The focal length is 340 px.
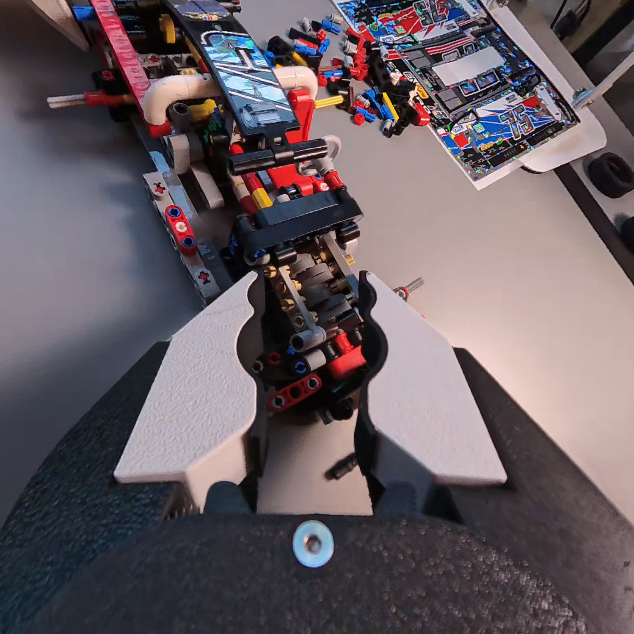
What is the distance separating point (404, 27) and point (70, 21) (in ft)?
0.88

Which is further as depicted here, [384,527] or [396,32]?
[396,32]

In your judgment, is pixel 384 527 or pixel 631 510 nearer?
pixel 384 527

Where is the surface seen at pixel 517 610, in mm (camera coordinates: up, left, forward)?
(-37, -26, 45)

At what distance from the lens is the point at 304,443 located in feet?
0.52

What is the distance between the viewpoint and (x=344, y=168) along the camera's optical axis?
0.729 feet

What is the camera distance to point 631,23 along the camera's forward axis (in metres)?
2.49

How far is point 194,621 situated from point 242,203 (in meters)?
0.15

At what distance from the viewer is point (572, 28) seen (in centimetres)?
41.7

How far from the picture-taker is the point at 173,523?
5.3 centimetres

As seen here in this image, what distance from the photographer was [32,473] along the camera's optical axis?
12.5 cm

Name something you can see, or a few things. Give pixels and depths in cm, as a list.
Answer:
- chassis (243, 97): 12.2 cm

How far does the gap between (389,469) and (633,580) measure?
22.3 centimetres

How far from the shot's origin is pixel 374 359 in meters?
0.10

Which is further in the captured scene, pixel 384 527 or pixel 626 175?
pixel 626 175

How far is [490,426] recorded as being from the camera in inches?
2.85

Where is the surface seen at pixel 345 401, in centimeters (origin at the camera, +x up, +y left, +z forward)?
(-3.4, -1.2, 14.1)

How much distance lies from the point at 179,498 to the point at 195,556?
1.4 centimetres
